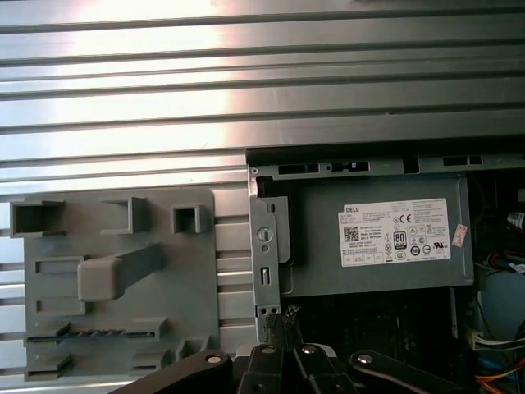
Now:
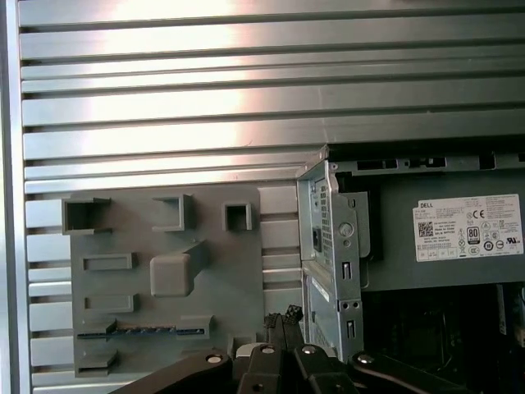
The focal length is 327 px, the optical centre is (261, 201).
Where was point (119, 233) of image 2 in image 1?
[73, 236]
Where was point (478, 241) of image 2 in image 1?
[405, 246]
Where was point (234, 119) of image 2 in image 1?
[189, 121]
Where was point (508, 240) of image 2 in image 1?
[435, 244]
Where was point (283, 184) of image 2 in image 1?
[238, 186]
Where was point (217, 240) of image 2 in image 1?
[171, 243]
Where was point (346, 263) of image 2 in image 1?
[265, 269]
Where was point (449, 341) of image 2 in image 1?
[403, 344]
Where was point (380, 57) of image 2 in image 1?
[337, 58]
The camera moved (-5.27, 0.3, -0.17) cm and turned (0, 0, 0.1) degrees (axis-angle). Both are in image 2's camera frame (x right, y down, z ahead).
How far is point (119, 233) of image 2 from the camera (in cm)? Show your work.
Same point in image 1: (73, 236)
Lens distortion: small
Corrected for the turn = (73, 236) rotated by (0, 0, -0.1) degrees = (73, 236)
Disparity in x = 73 - 119 = -46 px
Pixels from centre = 73 - 261 = -188 px
Depth = (focal length · move right - pixels from centre · move ahead) / disparity = (327 · (-5.27) - (-188) · (-0.17)) / (-46) = (-1723.29 - 31.96) / (-46) = -1755.25 / (-46) = 38.2 cm
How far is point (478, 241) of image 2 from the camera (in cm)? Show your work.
Same point in image 1: (405, 246)
Lens distortion: small
Corrected for the turn = (405, 246) rotated by (0, 0, -0.1) degrees = (405, 246)
Disparity in x = 405 - 478 = -73 px
Pixels from centre = 405 - 261 = 144 px
Depth = (focal length · move right - pixels from centre · move ahead) / disparity = (327 · (-5.27) - 144 · (-0.17)) / (-73) = (-1723.29 - (-24.48)) / (-73) = -1698.81 / (-73) = 23.3 cm
